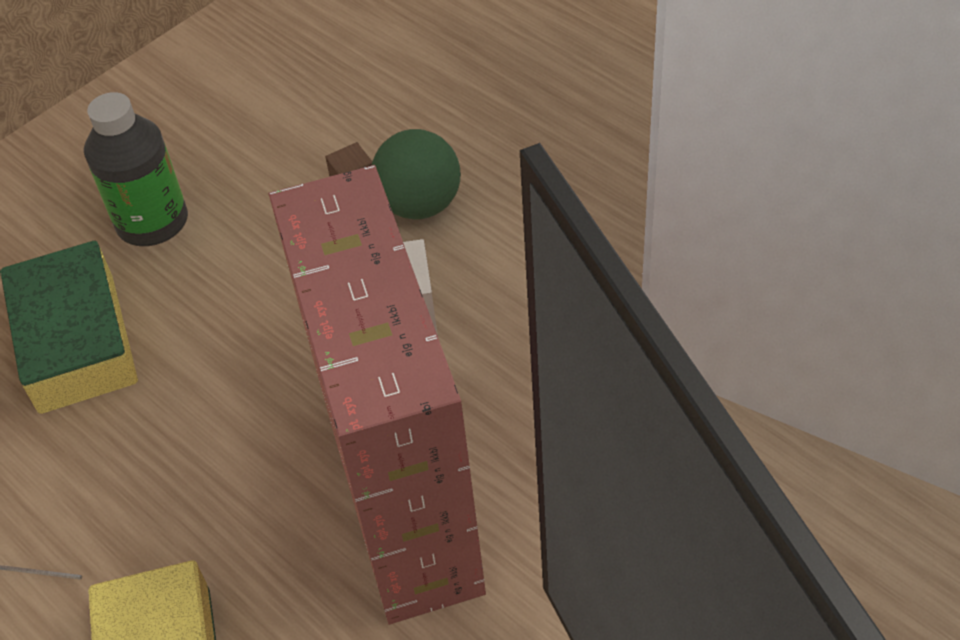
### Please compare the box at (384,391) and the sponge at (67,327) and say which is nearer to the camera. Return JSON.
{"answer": "box"}

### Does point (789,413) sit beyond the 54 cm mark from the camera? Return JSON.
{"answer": true}

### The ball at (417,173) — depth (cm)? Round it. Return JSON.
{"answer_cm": 95}

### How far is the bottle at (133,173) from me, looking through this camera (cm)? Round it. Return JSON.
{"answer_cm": 94}

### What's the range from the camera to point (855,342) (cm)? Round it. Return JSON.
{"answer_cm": 77}

